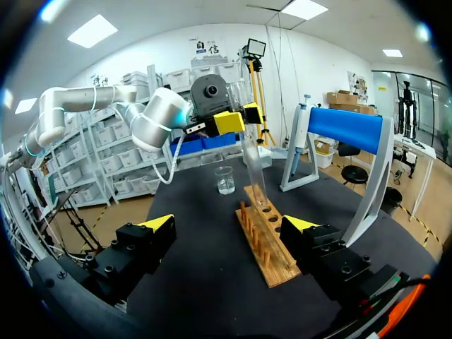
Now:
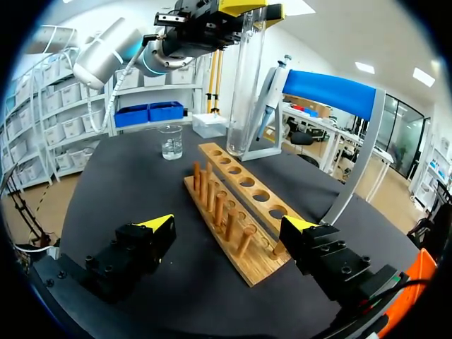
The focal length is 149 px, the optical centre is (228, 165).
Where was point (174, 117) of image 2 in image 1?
[227, 143]
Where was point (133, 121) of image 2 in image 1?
[189, 150]
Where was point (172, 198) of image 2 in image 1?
[224, 226]
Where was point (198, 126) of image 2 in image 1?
[247, 161]
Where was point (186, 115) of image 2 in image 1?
[238, 140]
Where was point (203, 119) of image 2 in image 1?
[251, 154]
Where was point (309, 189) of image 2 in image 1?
[337, 213]
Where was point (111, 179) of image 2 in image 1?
[177, 211]
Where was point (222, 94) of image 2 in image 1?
[269, 115]
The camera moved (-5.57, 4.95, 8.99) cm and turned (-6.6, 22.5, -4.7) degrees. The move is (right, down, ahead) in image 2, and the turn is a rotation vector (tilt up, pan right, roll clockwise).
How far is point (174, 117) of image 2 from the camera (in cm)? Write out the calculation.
Match in image 1: (227, 143)
Lens distortion: too large to triangulate
Depth by eye: about 160.5 cm
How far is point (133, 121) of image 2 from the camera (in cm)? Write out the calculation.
Match in image 1: (189, 150)
Lens distortion: too large to triangulate
Depth by eye: about 137.0 cm
